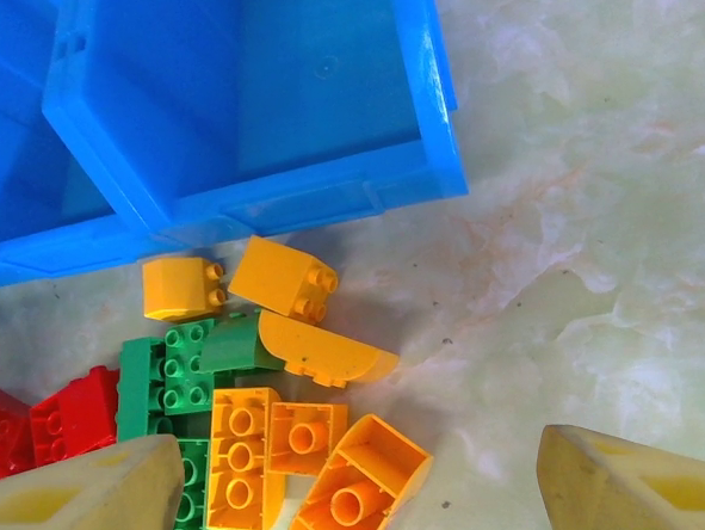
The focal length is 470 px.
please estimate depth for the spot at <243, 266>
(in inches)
9 inches
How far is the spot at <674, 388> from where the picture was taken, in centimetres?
18 centimetres
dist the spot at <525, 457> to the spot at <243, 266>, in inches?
6 inches
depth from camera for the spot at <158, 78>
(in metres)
0.23 metres
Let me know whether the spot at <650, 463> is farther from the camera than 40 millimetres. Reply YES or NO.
YES
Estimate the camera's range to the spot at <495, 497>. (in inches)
8 inches
